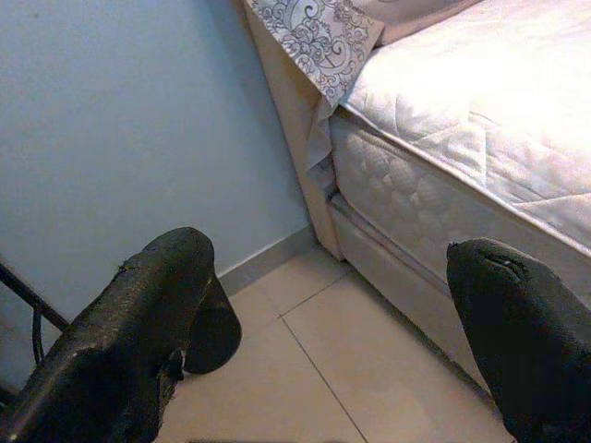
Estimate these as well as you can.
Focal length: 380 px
<question>Work out whether the spot at (511, 52) or the spot at (484, 178) is the more distant one.</question>
<answer>The spot at (511, 52).</answer>
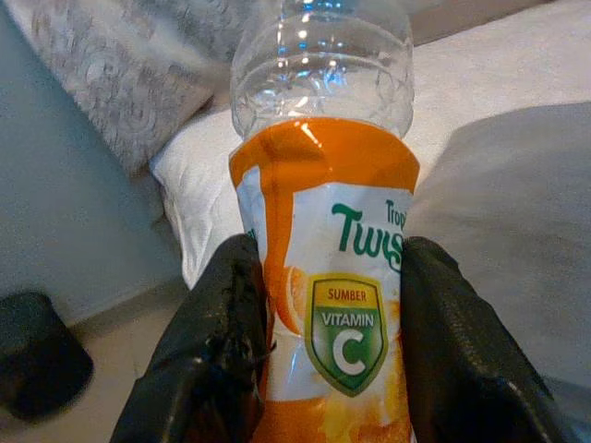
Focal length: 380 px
<question>Work out whether the spot at (435, 271) or the spot at (246, 65) is the more distant one.</question>
<answer>The spot at (246, 65).</answer>
